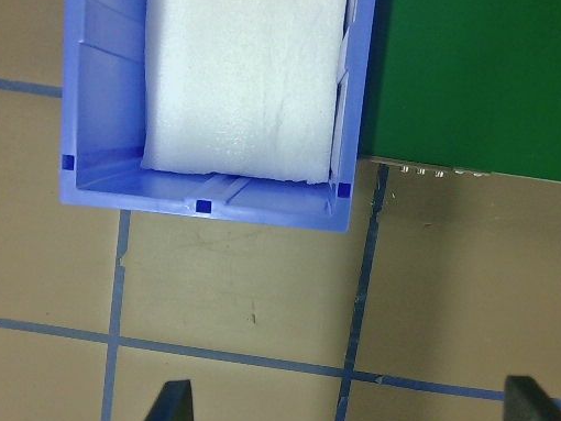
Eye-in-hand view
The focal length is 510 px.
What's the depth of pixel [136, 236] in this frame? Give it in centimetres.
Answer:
It's 50.4 centimetres away.
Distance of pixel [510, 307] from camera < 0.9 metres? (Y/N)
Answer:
Y
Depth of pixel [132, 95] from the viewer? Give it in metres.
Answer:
I'd estimate 0.432 metres.
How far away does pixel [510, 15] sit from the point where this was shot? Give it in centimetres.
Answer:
Somewhere near 38.0 centimetres.
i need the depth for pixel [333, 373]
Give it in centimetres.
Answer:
Looks like 51.4 centimetres.
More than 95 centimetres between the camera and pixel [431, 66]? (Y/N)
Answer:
N
